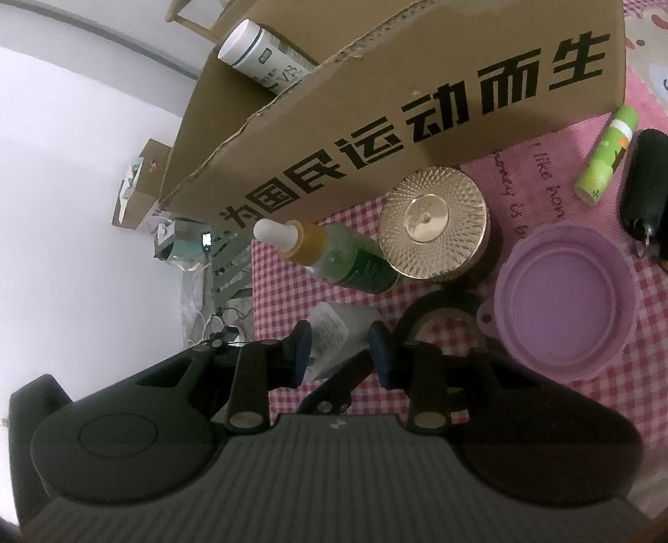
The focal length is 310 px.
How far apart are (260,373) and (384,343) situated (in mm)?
47

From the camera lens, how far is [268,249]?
293 mm

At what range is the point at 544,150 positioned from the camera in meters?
0.145

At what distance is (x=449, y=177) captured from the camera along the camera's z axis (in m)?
0.139

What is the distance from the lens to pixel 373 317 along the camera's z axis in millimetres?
170

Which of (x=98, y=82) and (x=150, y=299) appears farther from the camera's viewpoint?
(x=150, y=299)

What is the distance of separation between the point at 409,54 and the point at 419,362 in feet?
0.366

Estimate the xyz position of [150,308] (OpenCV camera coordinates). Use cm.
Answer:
(-95.9, 26.6, 138.2)

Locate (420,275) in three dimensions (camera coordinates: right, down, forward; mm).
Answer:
(38, 9, 141)

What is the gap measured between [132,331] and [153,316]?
0.476ft

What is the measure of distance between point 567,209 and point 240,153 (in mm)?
180

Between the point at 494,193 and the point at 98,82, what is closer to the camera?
the point at 494,193

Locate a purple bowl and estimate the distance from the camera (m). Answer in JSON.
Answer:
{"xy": [568, 292], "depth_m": 0.123}

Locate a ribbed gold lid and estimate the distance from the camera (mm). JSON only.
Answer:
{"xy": [434, 221], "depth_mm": 140}

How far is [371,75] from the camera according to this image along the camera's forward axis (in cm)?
11.3

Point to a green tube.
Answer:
[605, 154]

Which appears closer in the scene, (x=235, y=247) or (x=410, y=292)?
(x=410, y=292)

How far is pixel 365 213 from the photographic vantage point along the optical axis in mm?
224

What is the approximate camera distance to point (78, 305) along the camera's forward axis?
3.543 feet

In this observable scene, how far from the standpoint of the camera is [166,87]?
108.2 centimetres
